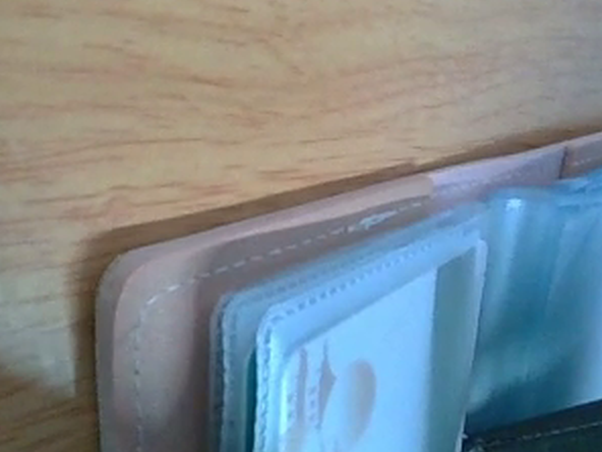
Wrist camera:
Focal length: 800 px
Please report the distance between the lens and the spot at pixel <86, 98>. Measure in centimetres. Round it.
Around 7 centimetres.
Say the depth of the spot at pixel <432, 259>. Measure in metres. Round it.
Its depth is about 0.11 metres.
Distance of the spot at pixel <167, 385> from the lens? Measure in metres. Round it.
0.08 metres.
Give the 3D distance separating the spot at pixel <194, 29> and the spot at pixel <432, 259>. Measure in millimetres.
~47 millimetres
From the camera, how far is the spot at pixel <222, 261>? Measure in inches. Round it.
The camera is 3 inches from the spot at pixel <222, 261>.
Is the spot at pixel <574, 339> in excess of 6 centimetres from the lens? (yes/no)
yes
